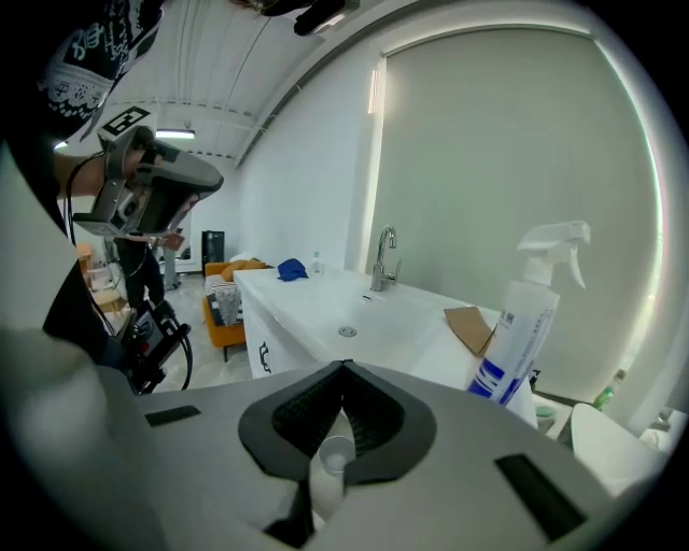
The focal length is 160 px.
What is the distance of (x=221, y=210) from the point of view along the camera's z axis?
2.85 m

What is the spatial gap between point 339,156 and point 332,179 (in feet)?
0.48

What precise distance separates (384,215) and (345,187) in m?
0.27

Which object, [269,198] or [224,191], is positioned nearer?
[269,198]

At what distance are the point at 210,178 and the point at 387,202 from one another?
84.8 cm

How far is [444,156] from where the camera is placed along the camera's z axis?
1.867 feet

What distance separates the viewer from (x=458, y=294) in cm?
62.2

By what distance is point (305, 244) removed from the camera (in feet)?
3.67

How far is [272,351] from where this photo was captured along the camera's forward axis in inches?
19.78

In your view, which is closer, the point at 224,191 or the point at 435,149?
the point at 435,149

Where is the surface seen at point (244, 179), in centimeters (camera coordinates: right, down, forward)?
(-182.4, -188.3, 238.1)

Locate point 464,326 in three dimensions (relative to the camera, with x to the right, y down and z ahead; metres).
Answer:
(0.330, 0.124, 0.373)

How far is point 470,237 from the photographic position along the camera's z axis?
1.841ft

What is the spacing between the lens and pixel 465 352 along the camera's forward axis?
0.29 m

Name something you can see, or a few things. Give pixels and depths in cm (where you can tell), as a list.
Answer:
- faucet [379,276]: 62.5 cm
- small white cylinder [336,461]

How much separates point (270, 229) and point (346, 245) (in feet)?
3.67

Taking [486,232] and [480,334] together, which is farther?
[486,232]

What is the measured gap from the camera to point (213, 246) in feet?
9.14
